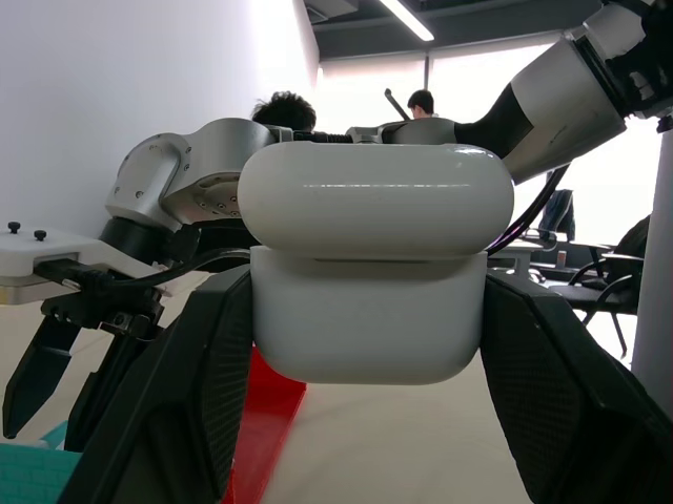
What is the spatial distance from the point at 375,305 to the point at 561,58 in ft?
0.85

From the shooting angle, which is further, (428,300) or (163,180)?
(163,180)

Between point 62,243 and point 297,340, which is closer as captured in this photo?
point 297,340

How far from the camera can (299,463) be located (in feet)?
0.93

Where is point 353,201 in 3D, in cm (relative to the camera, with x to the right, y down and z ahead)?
(0.3, -0.9, 7.4)

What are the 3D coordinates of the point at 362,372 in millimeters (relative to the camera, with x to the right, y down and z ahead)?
(5, 24, 86)

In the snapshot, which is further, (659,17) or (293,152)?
(659,17)

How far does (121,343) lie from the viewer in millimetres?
233

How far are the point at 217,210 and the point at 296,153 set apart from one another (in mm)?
213

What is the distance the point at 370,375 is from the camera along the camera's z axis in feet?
0.28

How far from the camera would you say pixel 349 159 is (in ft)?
0.25

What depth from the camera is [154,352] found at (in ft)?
0.21

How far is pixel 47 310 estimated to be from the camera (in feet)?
0.71

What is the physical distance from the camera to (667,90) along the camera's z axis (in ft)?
0.78

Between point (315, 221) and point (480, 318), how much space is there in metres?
0.04

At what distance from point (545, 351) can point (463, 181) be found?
0.03 m

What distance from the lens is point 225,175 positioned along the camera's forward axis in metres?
0.25

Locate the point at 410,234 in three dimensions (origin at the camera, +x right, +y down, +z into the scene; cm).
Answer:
(1.3, -0.4, 7.5)

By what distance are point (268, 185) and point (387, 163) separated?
0.072 ft

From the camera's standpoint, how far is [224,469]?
70 millimetres

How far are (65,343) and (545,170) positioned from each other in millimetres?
330
